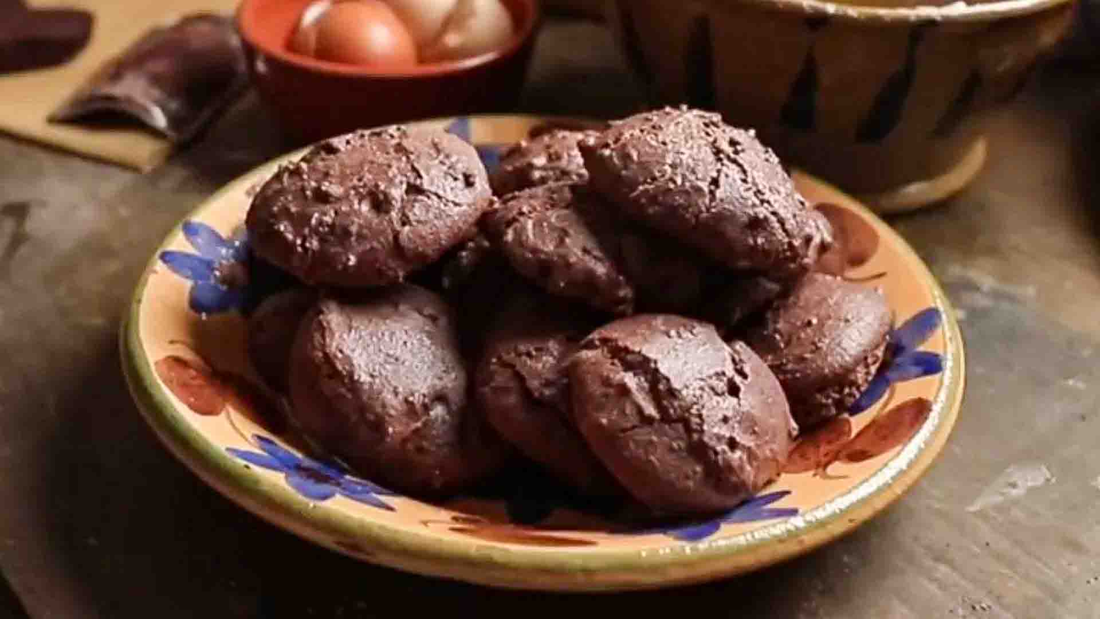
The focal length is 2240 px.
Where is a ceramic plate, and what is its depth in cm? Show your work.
Pixel: (525, 527)
Edge pixels: (136, 394), (934, 454)
Size in the image = sqrt((934 - 136)**2 + (454 - 394)**2) = 800 px
Real size ~ 24.4 cm
Depth = focal length * real size / size in the image = 2240 * 24.4 / 800 = 68.3 cm
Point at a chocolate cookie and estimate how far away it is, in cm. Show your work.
Pixel: (706, 189)
Edge pixels: (588, 139), (823, 249)
Size in the image = sqrt((823 - 588)**2 + (249 - 139)**2) = 259 px
Real size ~ 8.0 cm
Depth = focal length * real size / size in the image = 2240 * 8.0 / 259 = 69.2 cm
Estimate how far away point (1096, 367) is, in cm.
80.5
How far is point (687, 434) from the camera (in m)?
0.654
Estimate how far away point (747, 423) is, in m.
0.665
